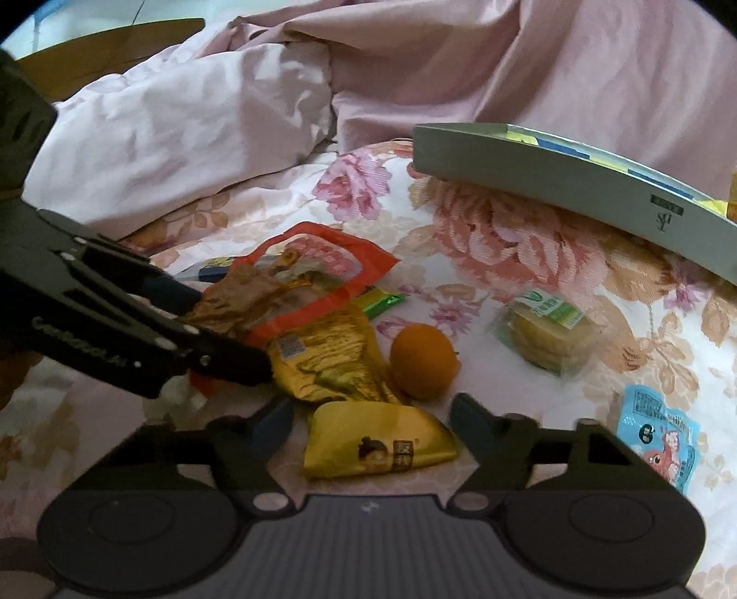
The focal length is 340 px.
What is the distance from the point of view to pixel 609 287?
0.193 m

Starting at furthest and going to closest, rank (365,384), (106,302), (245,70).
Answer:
(245,70)
(365,384)
(106,302)

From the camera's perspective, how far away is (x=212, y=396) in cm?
15.1

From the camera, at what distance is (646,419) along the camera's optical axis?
0.389 feet

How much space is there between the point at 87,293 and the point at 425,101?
1.490 feet

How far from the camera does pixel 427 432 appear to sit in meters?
0.134

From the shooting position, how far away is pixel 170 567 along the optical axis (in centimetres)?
3.4

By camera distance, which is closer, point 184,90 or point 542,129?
point 184,90

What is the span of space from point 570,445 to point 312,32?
0.441m

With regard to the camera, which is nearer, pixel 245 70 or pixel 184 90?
pixel 184 90

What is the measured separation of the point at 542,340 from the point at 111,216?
325 mm

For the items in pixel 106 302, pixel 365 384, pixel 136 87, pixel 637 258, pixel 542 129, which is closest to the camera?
pixel 106 302

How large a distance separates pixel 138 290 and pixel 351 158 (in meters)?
0.243

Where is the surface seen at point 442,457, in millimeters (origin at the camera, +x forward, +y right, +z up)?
(131, 29, -56)

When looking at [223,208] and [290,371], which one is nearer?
[290,371]

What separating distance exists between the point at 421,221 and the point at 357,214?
5.7cm

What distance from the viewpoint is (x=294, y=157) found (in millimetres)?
386

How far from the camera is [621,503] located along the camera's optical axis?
0.045 metres

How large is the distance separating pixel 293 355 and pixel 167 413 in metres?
0.069

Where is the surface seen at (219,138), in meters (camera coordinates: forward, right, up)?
(0.273, -0.148, 0.177)

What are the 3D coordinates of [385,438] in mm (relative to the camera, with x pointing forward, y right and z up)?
(129, 5, -46)

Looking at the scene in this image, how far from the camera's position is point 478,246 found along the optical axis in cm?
24.4

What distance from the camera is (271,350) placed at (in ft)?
0.509
